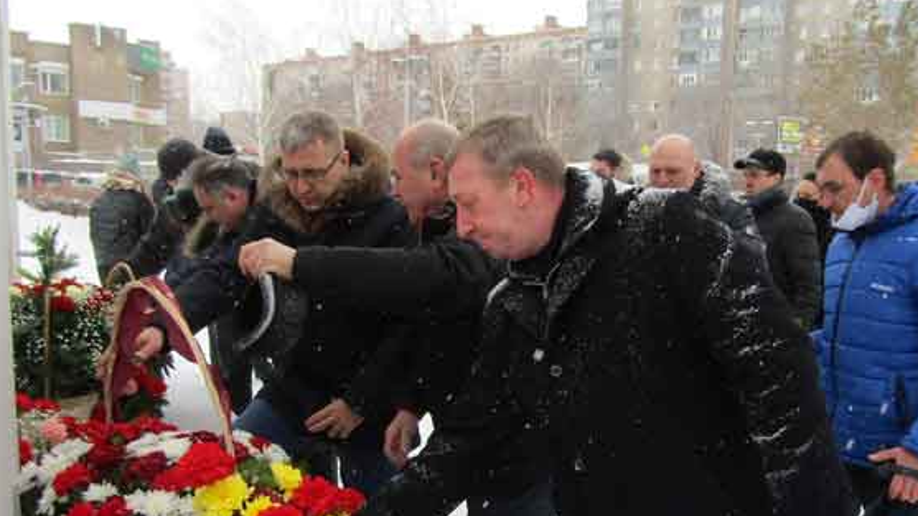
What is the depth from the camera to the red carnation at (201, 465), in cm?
232.6
